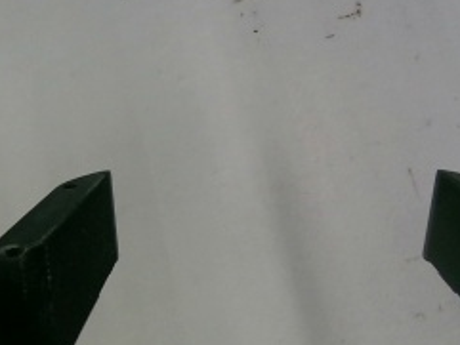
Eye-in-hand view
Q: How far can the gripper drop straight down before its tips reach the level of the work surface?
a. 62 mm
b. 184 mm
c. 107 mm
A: c.
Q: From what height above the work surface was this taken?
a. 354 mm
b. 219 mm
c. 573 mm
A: b.
